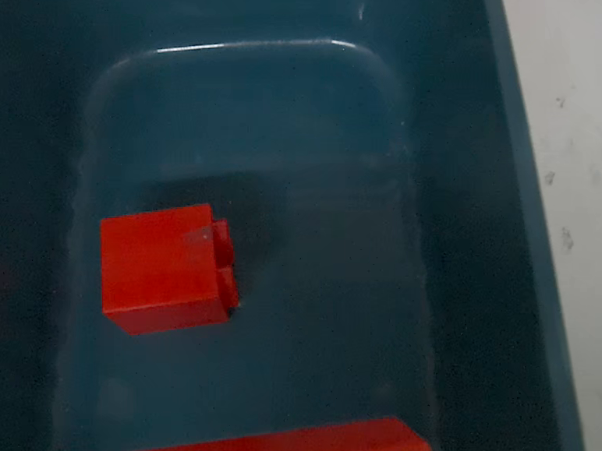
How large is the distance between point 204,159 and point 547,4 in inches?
6.55

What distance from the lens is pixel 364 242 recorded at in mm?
206

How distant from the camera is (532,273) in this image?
0.454 ft

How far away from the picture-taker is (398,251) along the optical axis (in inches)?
8.06

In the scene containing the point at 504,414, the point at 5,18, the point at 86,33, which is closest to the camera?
the point at 504,414

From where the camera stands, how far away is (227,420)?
180 millimetres

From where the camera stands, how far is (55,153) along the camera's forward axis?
0.200m

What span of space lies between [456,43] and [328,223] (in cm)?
7.2

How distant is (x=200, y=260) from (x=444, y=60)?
4.24 inches

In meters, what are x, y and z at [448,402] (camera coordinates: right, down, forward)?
(0.049, 0.056, 0.179)

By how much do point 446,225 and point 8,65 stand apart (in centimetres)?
15.8

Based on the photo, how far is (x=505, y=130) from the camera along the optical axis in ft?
0.506

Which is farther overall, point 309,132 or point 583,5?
point 583,5

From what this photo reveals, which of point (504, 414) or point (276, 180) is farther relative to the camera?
point (276, 180)

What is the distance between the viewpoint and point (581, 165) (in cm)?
22.6

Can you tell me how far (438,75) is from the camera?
19.9cm

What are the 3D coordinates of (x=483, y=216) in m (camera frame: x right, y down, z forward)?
(0.054, -0.002, 0.166)
